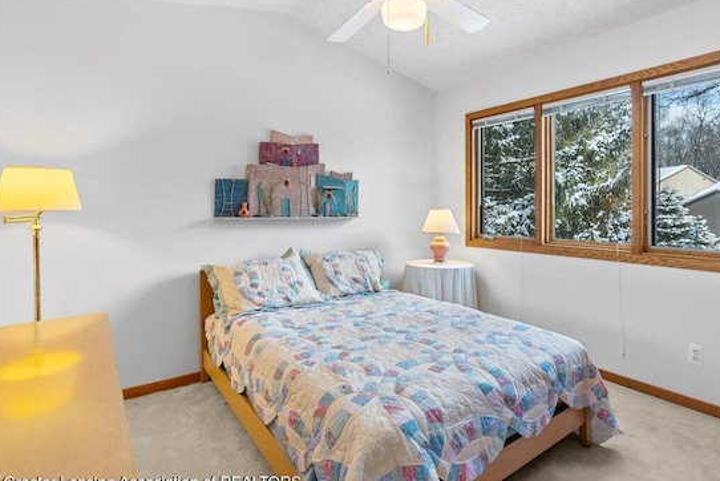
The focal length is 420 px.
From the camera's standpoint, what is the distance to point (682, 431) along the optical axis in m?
2.27

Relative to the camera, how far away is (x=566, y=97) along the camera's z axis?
314 cm

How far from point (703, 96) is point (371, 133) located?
100 inches

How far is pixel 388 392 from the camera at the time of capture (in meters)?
1.64

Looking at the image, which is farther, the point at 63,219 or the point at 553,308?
the point at 553,308

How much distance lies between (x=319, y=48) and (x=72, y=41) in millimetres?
1786

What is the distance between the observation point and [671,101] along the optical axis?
8.64ft

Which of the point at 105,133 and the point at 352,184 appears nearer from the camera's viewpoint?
the point at 105,133

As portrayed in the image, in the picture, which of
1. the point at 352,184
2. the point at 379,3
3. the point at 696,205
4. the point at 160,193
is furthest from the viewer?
the point at 352,184

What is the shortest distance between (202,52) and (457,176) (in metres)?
2.52

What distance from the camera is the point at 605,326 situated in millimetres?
2965

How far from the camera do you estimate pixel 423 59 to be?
3721 mm

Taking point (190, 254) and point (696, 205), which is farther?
point (190, 254)

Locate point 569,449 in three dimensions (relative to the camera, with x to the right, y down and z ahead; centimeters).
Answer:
(110, 109, 216)

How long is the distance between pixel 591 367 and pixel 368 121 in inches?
110

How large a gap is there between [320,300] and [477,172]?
82.1 inches

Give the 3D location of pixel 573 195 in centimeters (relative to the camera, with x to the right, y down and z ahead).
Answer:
(174, -36, 327)

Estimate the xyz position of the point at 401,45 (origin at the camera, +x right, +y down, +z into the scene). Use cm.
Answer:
(37, -171, 357)

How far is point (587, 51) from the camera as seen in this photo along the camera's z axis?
297 cm

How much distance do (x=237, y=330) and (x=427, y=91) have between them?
3.11m

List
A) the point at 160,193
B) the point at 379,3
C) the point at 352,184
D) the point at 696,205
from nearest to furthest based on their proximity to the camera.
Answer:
the point at 379,3 < the point at 696,205 < the point at 160,193 < the point at 352,184

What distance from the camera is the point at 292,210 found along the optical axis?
352 cm

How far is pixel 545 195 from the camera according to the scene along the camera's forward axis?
3437 mm
